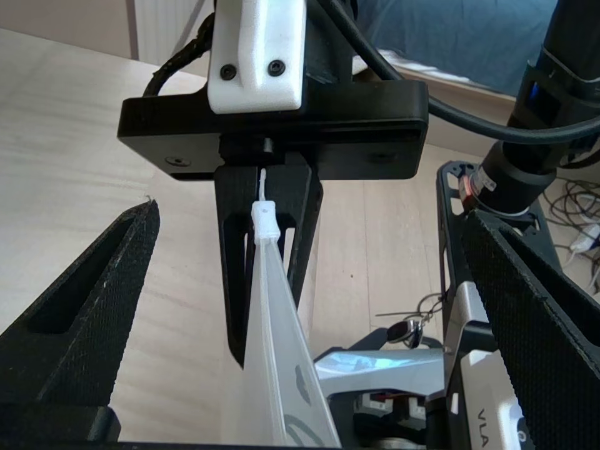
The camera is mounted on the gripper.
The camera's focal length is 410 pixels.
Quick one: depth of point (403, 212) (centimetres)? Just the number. 140.4
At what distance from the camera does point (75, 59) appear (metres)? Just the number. 0.349
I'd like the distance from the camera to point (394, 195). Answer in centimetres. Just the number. 144.1
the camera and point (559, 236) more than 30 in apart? Yes
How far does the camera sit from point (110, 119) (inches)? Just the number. 12.5
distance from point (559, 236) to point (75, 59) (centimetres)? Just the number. 164.8
